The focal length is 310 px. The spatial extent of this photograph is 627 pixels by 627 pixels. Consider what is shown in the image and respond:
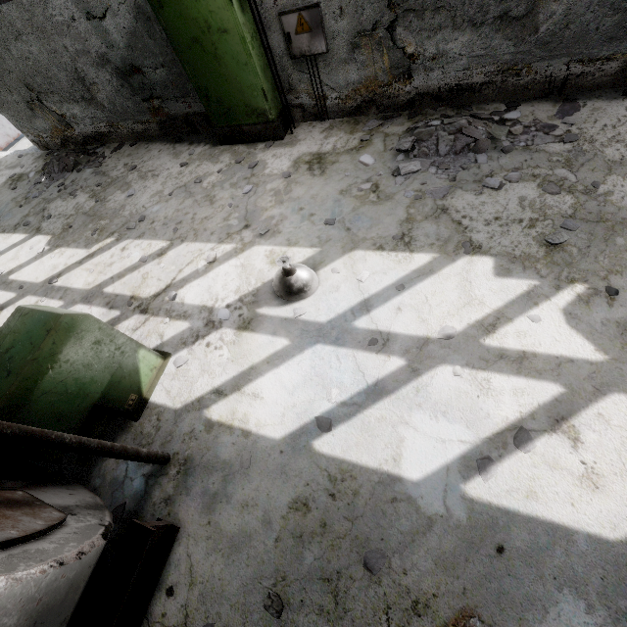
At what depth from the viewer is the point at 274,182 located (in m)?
5.20

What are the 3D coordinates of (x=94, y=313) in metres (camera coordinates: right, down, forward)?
(-3.33, -0.01, 4.76)

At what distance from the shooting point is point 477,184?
4.03 m

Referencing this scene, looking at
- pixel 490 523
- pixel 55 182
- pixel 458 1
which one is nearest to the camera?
pixel 490 523

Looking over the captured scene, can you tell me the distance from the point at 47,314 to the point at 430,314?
3715 millimetres

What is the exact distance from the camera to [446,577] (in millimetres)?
2273

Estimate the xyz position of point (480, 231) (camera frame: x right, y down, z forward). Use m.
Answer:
(1.95, -0.96, 3.67)

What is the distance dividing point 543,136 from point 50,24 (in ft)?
27.6

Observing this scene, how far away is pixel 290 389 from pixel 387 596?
1808 millimetres

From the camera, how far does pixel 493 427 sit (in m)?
2.66

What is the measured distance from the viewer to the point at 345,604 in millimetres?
2346

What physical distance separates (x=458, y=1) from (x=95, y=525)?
668 centimetres

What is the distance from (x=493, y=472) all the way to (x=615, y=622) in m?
0.97

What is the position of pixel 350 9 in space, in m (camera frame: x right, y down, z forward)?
(0.50, -4.17, 4.29)

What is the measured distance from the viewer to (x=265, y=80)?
5117 millimetres

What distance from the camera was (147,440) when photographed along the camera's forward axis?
3459 millimetres

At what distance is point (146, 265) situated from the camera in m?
5.01

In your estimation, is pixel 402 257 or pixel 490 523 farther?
pixel 402 257

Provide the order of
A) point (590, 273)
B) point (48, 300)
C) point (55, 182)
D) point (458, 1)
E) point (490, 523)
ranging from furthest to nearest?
1. point (55, 182)
2. point (48, 300)
3. point (458, 1)
4. point (590, 273)
5. point (490, 523)

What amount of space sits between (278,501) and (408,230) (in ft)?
10.9

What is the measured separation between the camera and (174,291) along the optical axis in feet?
14.9

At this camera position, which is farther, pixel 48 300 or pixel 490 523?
pixel 48 300

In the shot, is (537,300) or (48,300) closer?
(537,300)
